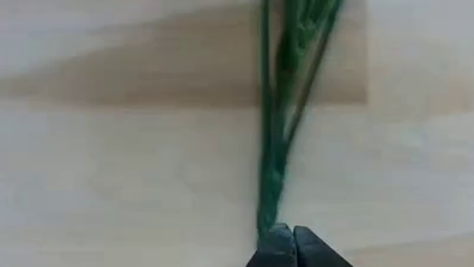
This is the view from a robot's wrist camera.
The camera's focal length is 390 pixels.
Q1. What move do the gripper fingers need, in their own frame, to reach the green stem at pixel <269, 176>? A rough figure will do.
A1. left: 1 cm, up: 1 cm, forward: 2 cm

